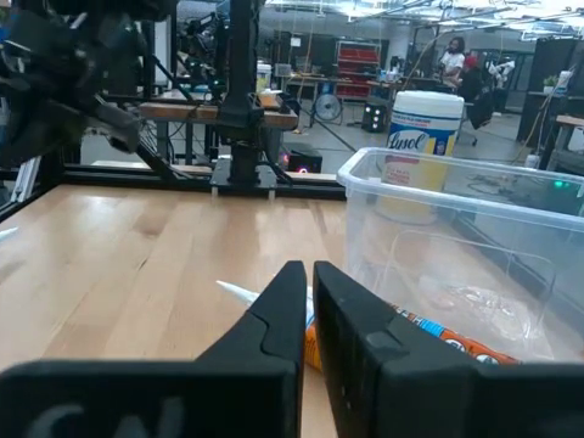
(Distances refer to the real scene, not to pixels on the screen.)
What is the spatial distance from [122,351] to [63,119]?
223 millimetres

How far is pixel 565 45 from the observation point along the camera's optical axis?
10.857 feet

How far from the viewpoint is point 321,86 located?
4410 mm

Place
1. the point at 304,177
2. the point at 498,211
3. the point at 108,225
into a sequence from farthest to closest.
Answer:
the point at 304,177, the point at 108,225, the point at 498,211

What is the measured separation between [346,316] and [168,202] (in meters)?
0.638

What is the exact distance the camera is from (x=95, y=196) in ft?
2.189

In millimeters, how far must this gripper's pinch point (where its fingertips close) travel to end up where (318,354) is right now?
233

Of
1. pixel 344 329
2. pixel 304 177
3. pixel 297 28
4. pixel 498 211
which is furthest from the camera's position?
pixel 297 28

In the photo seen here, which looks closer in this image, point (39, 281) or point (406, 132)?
point (39, 281)

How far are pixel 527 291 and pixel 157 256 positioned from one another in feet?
1.306

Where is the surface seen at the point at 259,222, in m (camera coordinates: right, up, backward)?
(-0.052, -0.005, -0.624)

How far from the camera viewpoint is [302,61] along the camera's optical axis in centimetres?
434.9

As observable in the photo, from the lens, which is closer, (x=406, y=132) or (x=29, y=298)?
(x=29, y=298)

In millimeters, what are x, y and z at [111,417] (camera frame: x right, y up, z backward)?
(-17, -19, -36)

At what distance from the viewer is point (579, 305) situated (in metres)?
0.322

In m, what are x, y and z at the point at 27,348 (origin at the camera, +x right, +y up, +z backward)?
(-0.227, -0.111, -0.319)

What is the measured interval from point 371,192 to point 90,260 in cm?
35.0

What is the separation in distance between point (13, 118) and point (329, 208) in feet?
1.597

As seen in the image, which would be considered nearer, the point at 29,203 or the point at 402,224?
the point at 402,224

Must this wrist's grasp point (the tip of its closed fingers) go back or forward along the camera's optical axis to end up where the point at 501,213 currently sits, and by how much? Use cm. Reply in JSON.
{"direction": "forward", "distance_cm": 19.3}

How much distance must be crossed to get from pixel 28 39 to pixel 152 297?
0.877ft

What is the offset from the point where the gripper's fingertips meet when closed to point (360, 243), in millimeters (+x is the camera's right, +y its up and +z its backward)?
(60, -4, -255)

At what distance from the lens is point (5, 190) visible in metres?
0.702

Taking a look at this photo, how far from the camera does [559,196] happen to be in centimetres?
43.4

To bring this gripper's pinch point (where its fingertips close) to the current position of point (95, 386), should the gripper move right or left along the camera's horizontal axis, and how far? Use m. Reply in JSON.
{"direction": "left", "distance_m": 0.020}

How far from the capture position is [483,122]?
4517 millimetres

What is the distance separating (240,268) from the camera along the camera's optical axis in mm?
484
